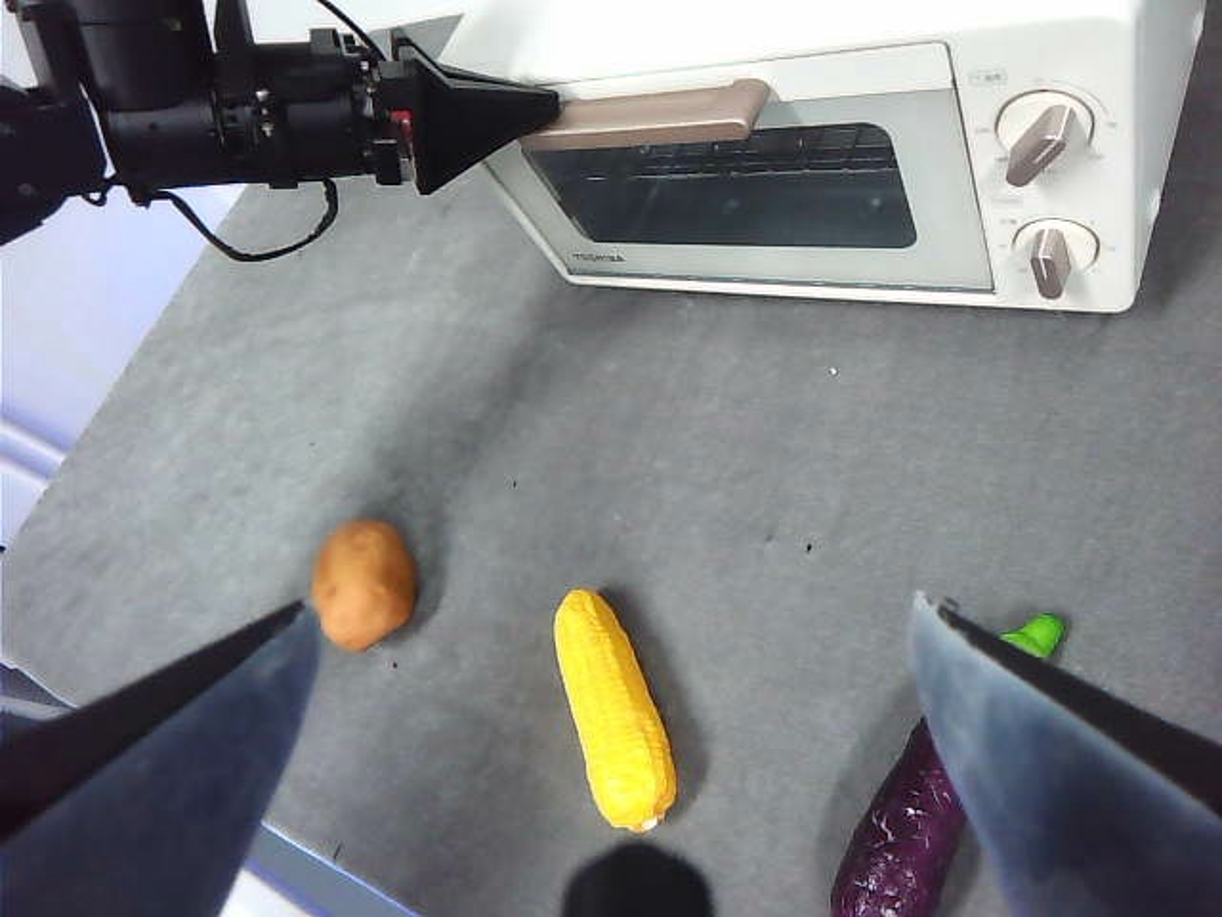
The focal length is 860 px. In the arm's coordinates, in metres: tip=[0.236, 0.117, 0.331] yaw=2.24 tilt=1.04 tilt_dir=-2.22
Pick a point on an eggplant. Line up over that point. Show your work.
Eggplant: pixel (915, 839)
Spot straight below the gripper: (894, 900)
Offset right in the image ≈ 0.013 m
Offset up in the image ≈ 0.021 m
Image right, in the arm's axes = (cos(yaw), sin(yaw)) = (cos(2.24), sin(2.24)) = (-0.620, 0.784)
Image up, in the arm's axes = (-sin(yaw), cos(yaw)) = (-0.784, -0.620)
Move = offset right · image right + offset up · image up = 0.013 · (-0.620, 0.784) + 0.021 · (-0.784, -0.620) = (-0.025, -0.003) m
New position = tip + move = (0.236, 0.117) + (-0.025, -0.003) = (0.211, 0.114) m
Distance to move = √((-0.025)² + (-0.003)²) = 0.025 m
Lined up before moving (within 0.02 m)? 0.025 ≥ 0.02, so no
